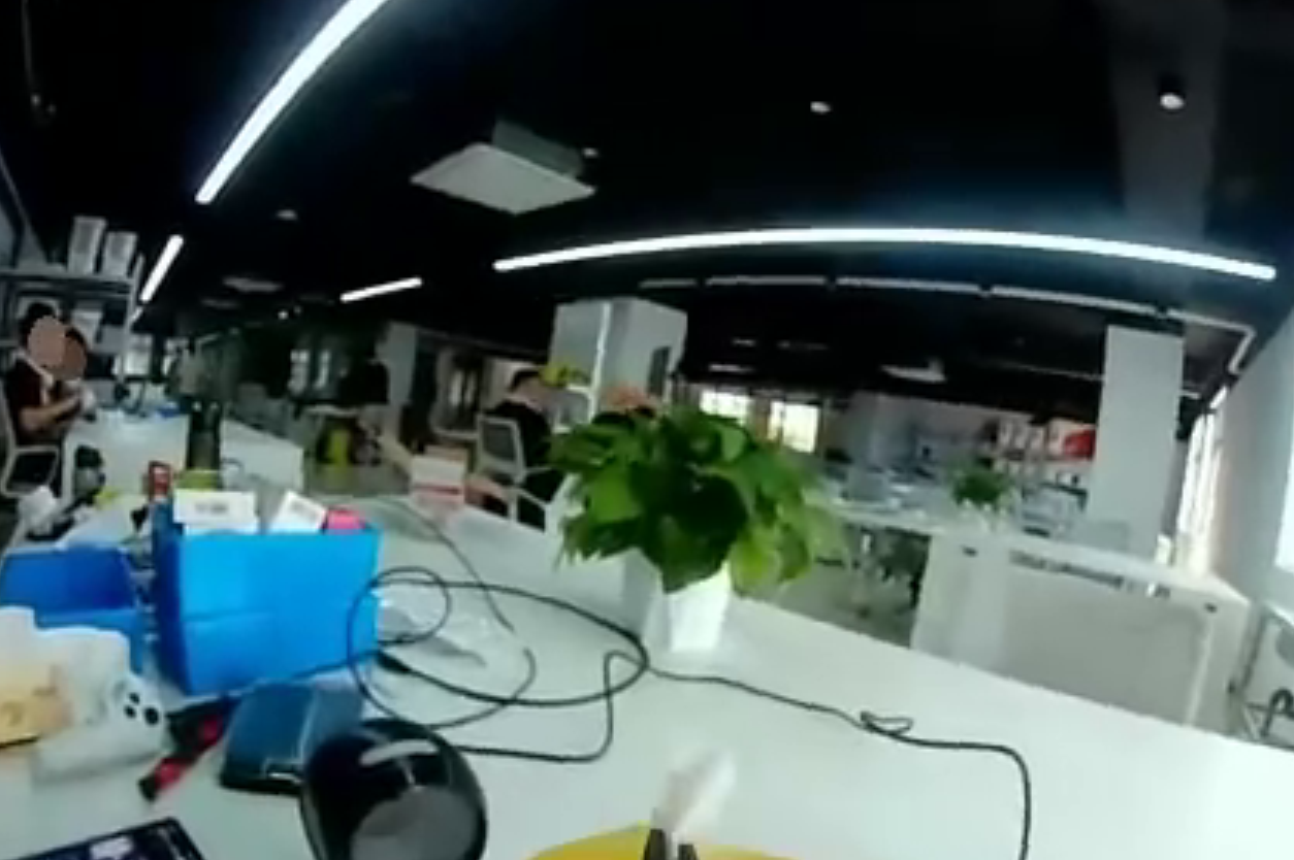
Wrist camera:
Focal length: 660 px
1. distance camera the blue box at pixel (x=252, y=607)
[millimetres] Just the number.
488
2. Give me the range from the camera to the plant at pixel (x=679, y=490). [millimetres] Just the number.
747
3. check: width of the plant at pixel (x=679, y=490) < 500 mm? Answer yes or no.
Yes
